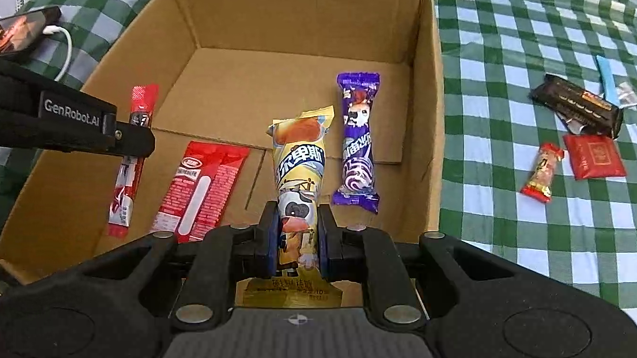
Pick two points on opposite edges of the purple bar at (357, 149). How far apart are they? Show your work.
Physical span ≈ 11.9 cm
Endpoints: (355, 205), (360, 71)
Apparent span = √((360 - 355)² + (205 - 71)²) = 134 px
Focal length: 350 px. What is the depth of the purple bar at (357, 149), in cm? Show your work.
Depth = focal length · physical span / apparent span = 350 · 11.9 / 134 = 31.1 cm
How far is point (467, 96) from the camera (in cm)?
37.2
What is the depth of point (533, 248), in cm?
25.2
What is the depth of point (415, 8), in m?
0.314
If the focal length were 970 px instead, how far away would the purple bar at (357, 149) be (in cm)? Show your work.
Depth = focal length · physical span / apparent span = 970 · 11.9 / 134 = 86.1 cm
